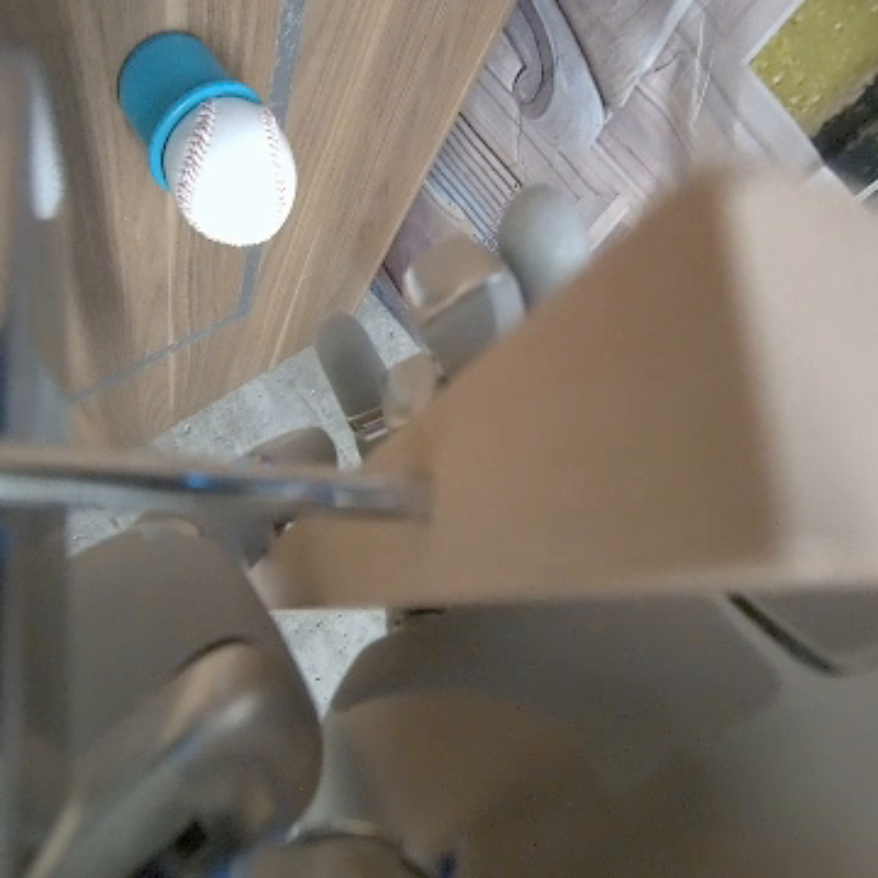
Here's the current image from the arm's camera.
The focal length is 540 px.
A grasp on the ball located at <230, 162> requires a jaw opening of about 6.5cm.
In camera coordinates, the ball located at <230, 162> has a depth of 28.6cm.
